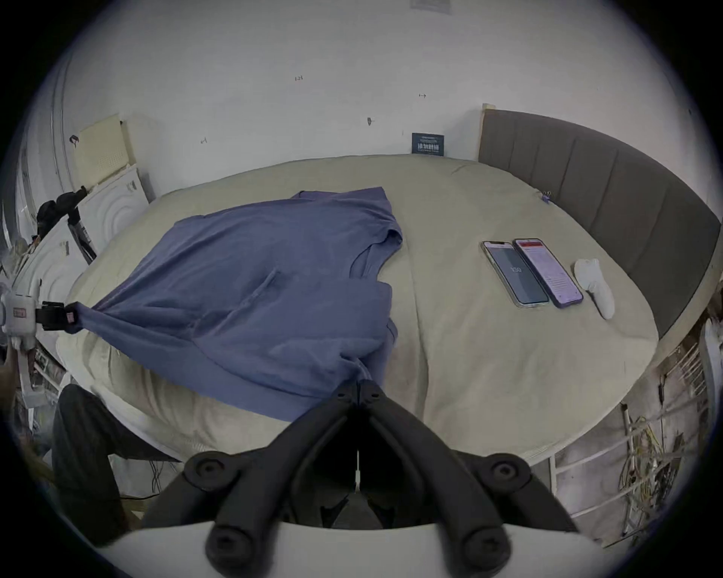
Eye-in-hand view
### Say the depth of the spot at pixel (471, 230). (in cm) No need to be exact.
Approx. 36 cm.

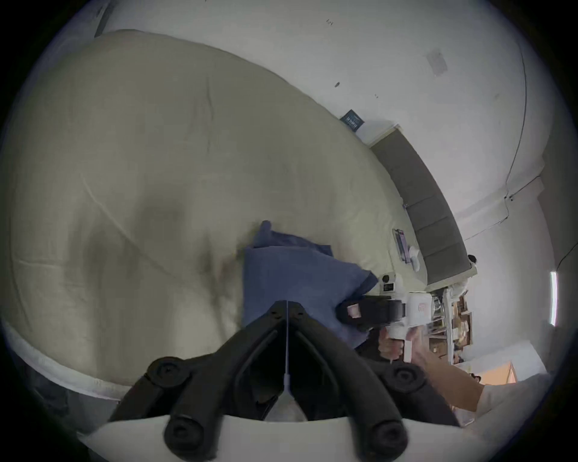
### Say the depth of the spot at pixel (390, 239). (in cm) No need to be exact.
Approx. 57 cm.

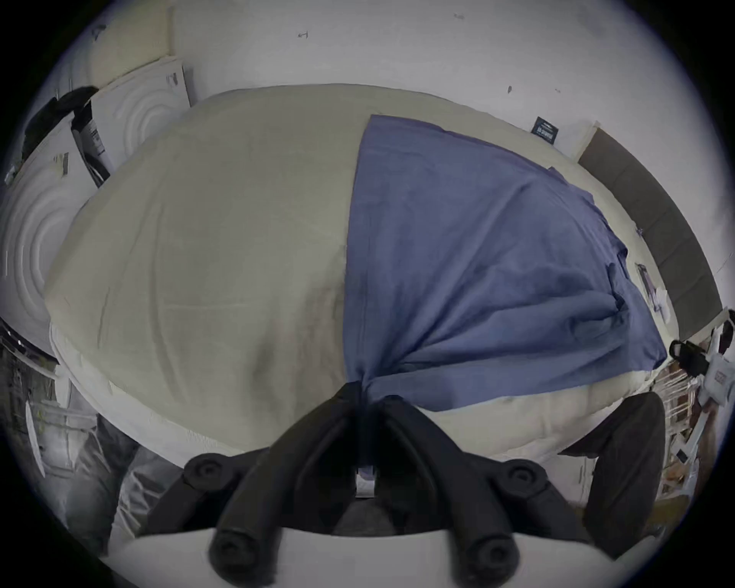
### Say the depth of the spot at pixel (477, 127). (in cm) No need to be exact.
Approx. 43 cm.

